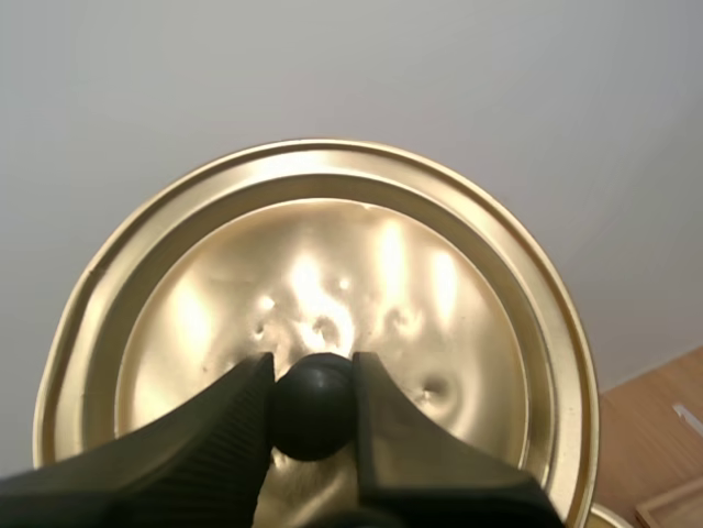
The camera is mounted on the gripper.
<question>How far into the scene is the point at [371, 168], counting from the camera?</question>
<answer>0.143 m</answer>
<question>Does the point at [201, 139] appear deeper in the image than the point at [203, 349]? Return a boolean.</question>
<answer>true</answer>
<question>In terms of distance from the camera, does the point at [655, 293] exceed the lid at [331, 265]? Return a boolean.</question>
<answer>true</answer>
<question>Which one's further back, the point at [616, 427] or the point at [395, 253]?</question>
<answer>the point at [616, 427]</answer>
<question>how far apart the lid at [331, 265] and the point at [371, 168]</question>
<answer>0.035 m</answer>
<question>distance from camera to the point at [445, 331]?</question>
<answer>0.140 m</answer>
